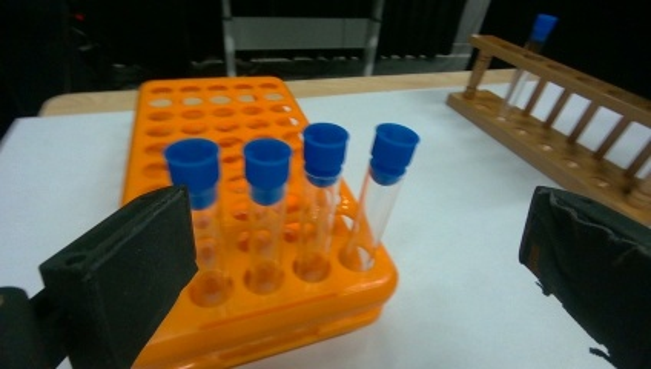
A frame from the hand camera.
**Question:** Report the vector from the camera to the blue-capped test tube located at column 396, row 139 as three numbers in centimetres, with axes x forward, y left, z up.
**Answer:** 12.3, -2.6, 1.7

